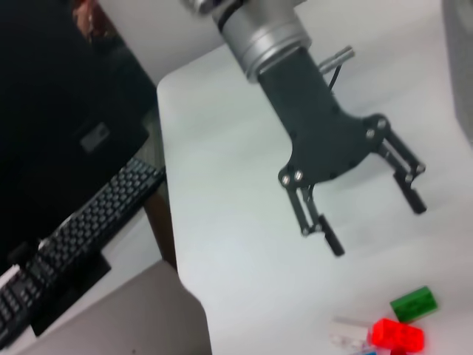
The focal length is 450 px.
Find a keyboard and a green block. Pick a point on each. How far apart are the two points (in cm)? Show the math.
Keyboard: pixel (75, 245), depth ≈ 85.8 cm
Green block: pixel (414, 303), depth ≈ 34.7 cm
Difference in the image plane ≈ 45.0 cm
Depth difference = 85.8 − 34.7 = 51.1 cm
Total distance = √(difference in the image plane² + depth difference²) = √(45.0² + 51.1²) = 68.1 cm
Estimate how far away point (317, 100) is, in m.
0.321
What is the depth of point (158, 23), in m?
0.722
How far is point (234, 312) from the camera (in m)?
0.420
